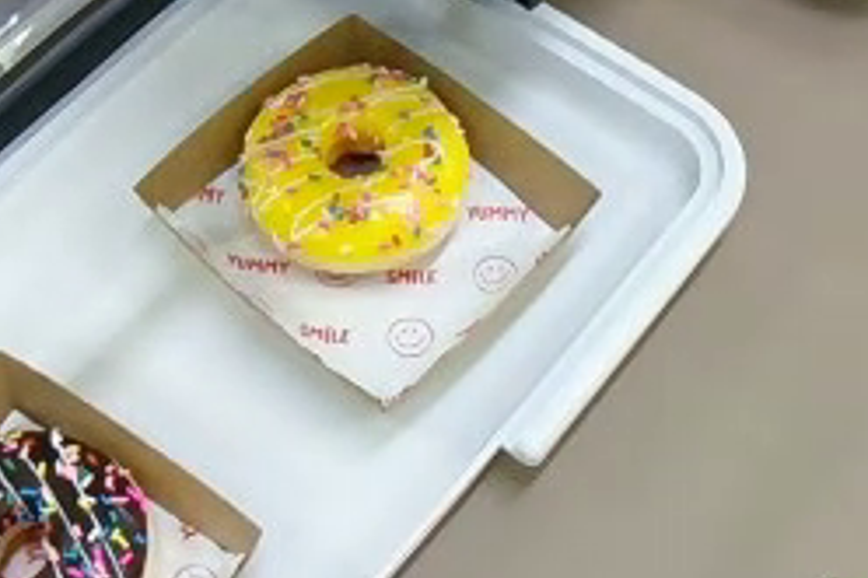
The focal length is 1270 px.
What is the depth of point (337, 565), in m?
0.45
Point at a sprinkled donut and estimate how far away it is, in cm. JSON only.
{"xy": [26, 534], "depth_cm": 42.1}
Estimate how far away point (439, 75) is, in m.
0.53
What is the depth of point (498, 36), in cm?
56.2
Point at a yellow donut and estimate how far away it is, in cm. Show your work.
Location: (355, 155)
Opposite edges: (243, 171), (467, 171)
Apparent size = 467 - 243 = 224 px
Physical size ≈ 9.0 cm
Depth = focal length × physical size / apparent size = 1270 × 9.0 / 224 = 51.0 cm
